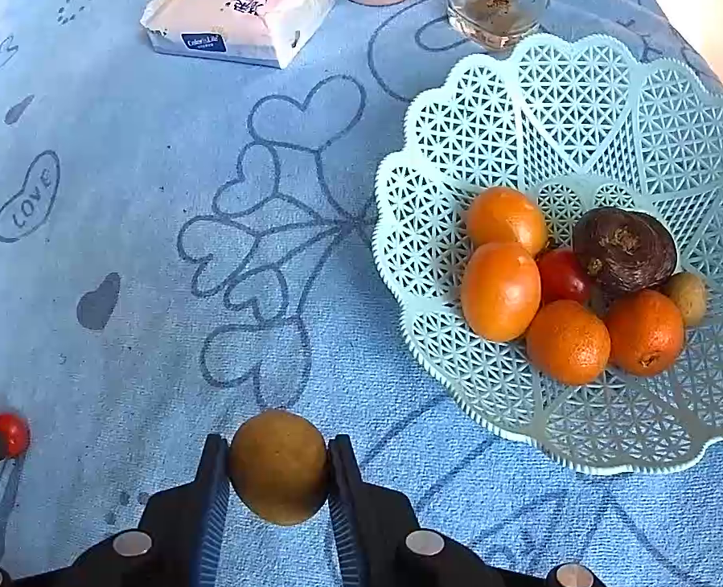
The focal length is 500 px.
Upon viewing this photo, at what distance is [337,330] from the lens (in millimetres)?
240

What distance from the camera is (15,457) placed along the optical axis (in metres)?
0.227

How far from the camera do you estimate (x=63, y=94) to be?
0.343m

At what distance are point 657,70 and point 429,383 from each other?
8.10 inches

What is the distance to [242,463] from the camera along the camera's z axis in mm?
101

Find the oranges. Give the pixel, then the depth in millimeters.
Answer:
(501, 291), 198 millimeters

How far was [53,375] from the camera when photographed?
24.8 cm

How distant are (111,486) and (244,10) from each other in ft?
0.994

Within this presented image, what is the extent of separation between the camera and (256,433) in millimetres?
103

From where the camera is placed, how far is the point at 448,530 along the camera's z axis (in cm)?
19.8

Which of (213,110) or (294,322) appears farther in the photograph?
(213,110)

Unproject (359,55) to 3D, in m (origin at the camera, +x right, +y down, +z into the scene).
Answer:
(0.004, -0.159, 0.306)

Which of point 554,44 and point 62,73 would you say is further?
point 62,73

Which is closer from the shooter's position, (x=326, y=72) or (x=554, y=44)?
(x=554, y=44)

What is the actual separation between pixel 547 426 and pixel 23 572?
0.921 feet

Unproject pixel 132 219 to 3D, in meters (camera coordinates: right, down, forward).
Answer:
(-0.141, -0.048, 0.283)

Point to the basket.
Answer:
[585, 121]

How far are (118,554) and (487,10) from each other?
335mm

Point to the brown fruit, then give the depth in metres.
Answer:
[279, 465], 0.099 metres

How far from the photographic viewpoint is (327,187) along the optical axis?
0.891ft
